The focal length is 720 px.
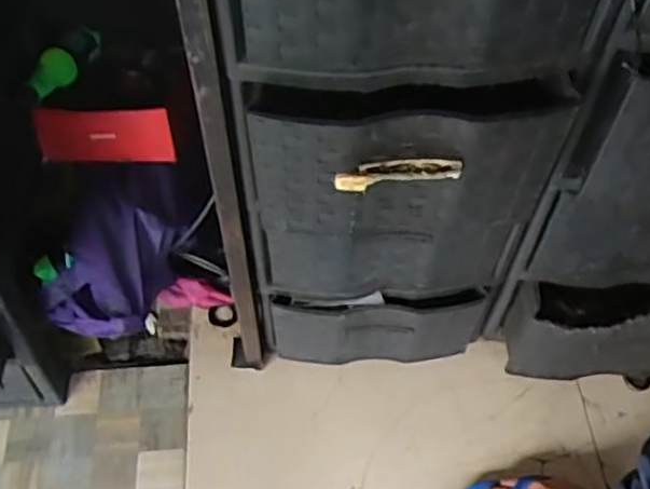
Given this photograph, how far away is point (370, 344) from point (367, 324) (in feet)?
0.258

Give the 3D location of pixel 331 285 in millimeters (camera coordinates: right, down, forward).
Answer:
(8, 54, 945)

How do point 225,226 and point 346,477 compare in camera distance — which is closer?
point 225,226

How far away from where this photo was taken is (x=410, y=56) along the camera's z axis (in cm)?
62.4

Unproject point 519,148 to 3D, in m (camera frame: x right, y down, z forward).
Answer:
(0.180, -0.089, 0.670)

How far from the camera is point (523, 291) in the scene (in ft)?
3.308

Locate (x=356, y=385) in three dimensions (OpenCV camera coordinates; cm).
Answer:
(4.8, 21.8, 111.6)

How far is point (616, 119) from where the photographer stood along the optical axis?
678 millimetres

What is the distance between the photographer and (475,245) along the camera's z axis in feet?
2.916

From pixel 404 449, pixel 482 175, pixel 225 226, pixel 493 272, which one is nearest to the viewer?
pixel 482 175

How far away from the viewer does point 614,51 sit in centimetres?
65.8

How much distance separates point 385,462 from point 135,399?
390 millimetres

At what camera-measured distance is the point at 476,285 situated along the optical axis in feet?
3.207

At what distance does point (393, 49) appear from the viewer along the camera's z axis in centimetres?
61.7

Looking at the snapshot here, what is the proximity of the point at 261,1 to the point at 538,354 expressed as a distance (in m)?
0.687

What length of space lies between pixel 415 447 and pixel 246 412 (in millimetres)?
257

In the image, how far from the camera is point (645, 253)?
36.38 inches

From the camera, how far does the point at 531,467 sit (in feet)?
3.449

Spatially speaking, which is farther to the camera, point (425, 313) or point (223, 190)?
point (425, 313)

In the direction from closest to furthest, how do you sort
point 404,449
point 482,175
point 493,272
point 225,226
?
point 482,175 → point 225,226 → point 493,272 → point 404,449

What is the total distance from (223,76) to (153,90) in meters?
0.458

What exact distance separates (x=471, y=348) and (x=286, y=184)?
0.562 meters

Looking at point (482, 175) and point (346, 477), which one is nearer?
point (482, 175)
